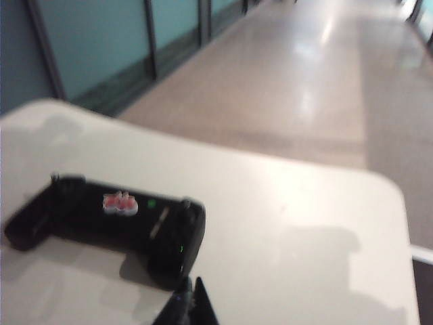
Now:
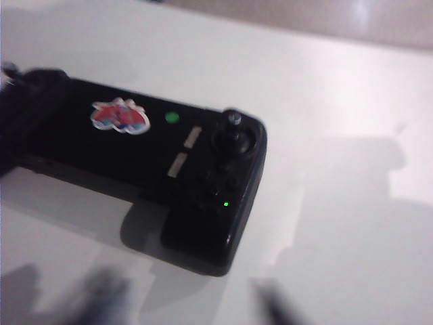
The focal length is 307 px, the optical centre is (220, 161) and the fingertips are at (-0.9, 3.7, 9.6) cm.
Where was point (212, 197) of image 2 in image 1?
[175, 245]
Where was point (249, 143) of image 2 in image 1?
[195, 216]
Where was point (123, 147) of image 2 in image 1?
[123, 220]
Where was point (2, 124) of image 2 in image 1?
[50, 209]
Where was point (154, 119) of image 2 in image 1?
[141, 202]
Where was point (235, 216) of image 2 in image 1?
[186, 254]
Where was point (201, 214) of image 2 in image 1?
[168, 254]
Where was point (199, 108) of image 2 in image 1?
[167, 200]
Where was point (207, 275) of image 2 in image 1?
[170, 291]
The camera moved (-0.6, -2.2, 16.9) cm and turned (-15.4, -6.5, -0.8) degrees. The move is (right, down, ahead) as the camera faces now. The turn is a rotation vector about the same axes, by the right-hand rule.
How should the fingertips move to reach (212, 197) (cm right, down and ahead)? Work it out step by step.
Same point in image 1: (175, 245)
Lens distortion: small
Without the rotation = (175, 245) rotated by (15.4, 6.5, 0.8) degrees = (211, 160)
Disparity in y = 160 - 197 = -37 px
Pixels from centre = 160 - 161 = -1 px
Depth = (focal length * move down - pixels from centre * move ahead) / disparity = (307 * (-2.2) - (-1) * 16.9) / (-37) = (-675.4 - (-16.9)) / (-37) = -658.5 / (-37) = 17.8 cm
Right of the camera = (x - centre x) * depth / focal length = (212 - 220) * 17.8 / 307 = -0.5 cm
Down from the camera = (y - centre y) * depth / focal length = (197 - 161) * 17.8 / 307 = 2.1 cm
Offset = (right, down, depth) - fingertips = (-0.5, 2.1, 17.8) - (-0.9, 3.7, 9.6) = (0.4, -1.6, 8.2) cm
Between the fingers? no
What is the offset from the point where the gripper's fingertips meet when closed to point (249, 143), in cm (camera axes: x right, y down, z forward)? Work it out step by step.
Same point in image 1: (195, 216)
Lens distortion: small
Without the rotation = (195, 216) rotated by (15.4, 6.5, 0.8) degrees = (230, 133)
Disparity in x = 230 - 249 = -19 px
Pixels from centre = 230 - 220 = 10 px
Depth = (focal length * move right - pixels from centre * move ahead) / disparity = (307 * (-0.6) - 10 * 16.9) / (-19) = (-184.2 - 169) / (-19) = -353.2 / (-19) = 18.6 cm
Right of the camera = (x - centre x) * depth / focal length = (249 - 220) * 18.6 / 307 = 1.8 cm
Down from the camera = (y - centre y) * depth / focal length = (143 - 161) * 18.6 / 307 = -1.1 cm
Offset = (right, down, depth) - fingertips = (1.8, -1.1, 18.6) - (-0.9, 3.7, 9.6) = (2.7, -4.8, 9.0) cm
Between the fingers? no
